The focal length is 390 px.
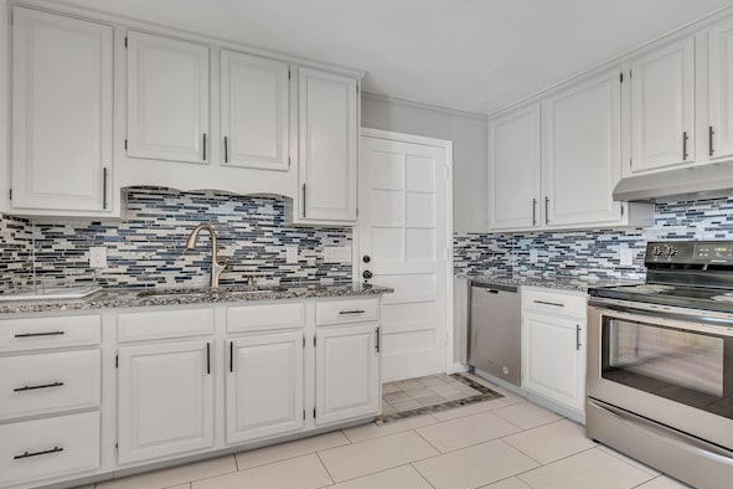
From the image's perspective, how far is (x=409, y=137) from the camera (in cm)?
333

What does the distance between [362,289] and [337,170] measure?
842 millimetres

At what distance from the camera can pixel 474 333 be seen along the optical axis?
11.2 ft

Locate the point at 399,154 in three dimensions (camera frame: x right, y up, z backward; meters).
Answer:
(0.29, 0.77, -3.31)

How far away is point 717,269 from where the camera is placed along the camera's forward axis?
2.12 metres

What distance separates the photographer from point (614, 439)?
2.13 m

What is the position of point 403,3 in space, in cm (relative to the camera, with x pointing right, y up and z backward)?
(20, 125, -200)

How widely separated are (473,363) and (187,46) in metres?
3.17

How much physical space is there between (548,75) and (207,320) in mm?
2799

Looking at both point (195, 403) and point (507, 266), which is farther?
point (507, 266)

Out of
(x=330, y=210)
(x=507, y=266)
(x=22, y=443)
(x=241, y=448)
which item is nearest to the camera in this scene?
(x=22, y=443)

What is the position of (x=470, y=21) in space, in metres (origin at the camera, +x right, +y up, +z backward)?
(0.58, 1.24, -2.15)

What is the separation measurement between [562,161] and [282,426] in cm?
267

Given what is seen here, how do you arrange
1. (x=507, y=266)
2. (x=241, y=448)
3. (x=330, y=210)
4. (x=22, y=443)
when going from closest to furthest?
(x=22, y=443) < (x=241, y=448) < (x=330, y=210) < (x=507, y=266)

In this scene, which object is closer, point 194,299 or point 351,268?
point 194,299

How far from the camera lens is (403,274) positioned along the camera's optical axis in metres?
3.33

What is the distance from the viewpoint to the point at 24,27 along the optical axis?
201cm

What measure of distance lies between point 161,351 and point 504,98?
10.1 ft

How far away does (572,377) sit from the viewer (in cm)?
248

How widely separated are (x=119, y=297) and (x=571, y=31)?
2.88 m

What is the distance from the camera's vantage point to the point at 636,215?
2505 mm

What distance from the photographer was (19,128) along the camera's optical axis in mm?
2003

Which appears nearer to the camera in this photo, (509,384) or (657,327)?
(657,327)
